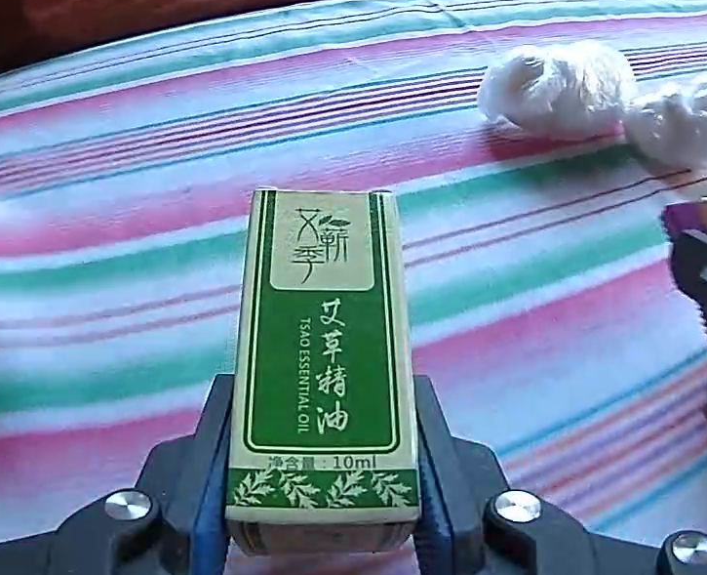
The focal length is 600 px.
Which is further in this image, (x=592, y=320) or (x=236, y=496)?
(x=592, y=320)

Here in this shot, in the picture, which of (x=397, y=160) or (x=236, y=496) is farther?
(x=397, y=160)

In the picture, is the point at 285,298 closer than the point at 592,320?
Yes

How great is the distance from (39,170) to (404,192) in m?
0.15

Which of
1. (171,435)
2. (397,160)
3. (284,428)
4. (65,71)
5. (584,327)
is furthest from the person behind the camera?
(65,71)

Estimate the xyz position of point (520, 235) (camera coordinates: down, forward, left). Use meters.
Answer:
(-0.017, 0.205, -0.059)

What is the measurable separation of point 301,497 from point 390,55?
25.1 centimetres

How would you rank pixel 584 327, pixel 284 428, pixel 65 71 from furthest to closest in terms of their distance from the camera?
pixel 65 71
pixel 584 327
pixel 284 428

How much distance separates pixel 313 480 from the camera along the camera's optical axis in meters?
0.09

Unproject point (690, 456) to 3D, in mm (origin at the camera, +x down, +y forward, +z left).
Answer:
(49, 146, -95)

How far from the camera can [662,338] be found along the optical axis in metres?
0.17

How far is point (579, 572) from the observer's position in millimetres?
65

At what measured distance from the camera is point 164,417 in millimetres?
149

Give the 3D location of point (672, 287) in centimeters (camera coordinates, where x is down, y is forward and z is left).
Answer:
(0.2, 19.0, -11.2)

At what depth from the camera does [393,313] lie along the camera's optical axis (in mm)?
110

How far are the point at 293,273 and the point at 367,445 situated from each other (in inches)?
1.42

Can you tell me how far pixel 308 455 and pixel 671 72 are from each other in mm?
321

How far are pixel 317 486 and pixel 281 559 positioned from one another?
0.159ft

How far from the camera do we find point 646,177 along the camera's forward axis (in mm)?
232

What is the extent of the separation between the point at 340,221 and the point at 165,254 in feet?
0.30

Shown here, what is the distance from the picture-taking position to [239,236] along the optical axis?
197 mm

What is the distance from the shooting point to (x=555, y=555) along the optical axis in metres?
0.07

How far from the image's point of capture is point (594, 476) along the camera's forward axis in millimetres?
143
